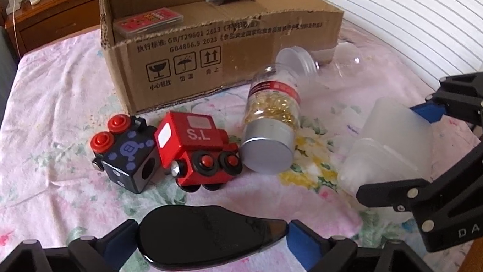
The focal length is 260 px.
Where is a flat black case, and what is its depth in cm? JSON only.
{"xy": [206, 238], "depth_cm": 13.6}
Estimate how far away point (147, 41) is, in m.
0.19
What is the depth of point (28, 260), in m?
0.07
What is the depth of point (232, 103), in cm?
24.7
